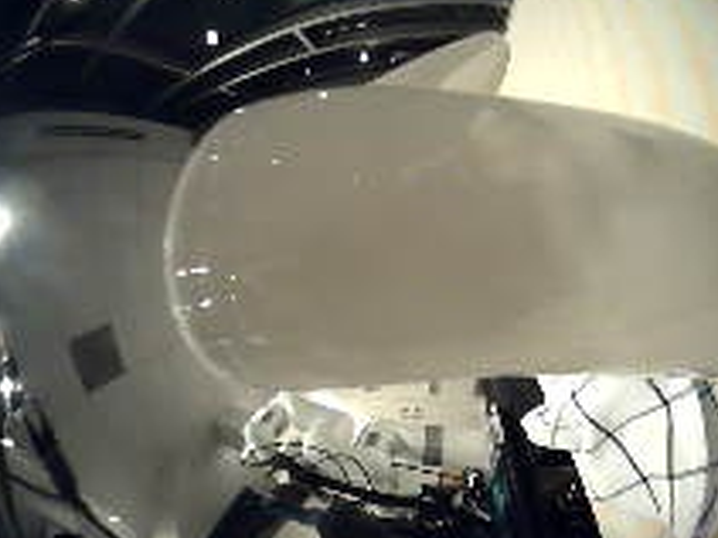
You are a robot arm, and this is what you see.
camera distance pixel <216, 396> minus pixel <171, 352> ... 50 cm
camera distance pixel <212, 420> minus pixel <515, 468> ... 287 cm
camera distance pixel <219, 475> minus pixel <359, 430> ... 244 cm
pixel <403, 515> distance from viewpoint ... 51 cm
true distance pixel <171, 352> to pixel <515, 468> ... 373 cm
